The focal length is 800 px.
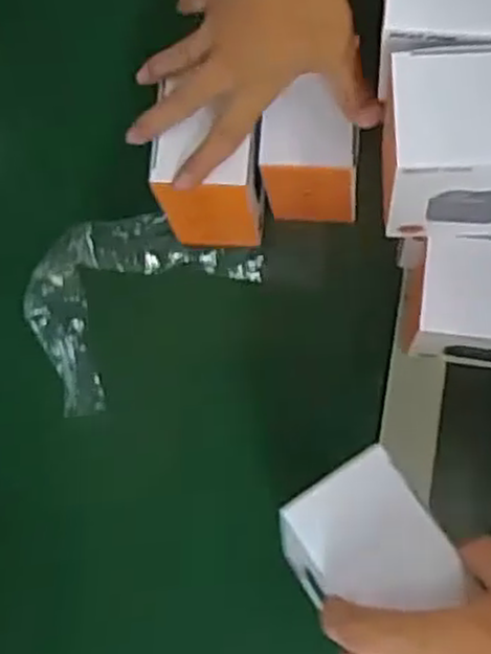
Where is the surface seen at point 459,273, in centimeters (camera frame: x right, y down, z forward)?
(13.1, -3.4, 48.1)

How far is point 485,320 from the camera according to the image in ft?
1.557

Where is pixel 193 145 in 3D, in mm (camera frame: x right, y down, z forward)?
(-33, -117, 503)

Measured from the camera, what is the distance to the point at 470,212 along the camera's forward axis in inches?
17.64

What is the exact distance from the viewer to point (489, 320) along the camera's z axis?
474mm

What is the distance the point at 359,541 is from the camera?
0.414 metres

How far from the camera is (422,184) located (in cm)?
39.5

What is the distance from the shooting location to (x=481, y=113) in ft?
1.253

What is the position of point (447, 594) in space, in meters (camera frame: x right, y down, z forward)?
(0.098, 0.126, 0.395)

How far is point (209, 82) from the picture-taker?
48.8 centimetres

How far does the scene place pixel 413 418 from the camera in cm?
56.4

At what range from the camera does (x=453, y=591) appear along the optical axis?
15.54 inches
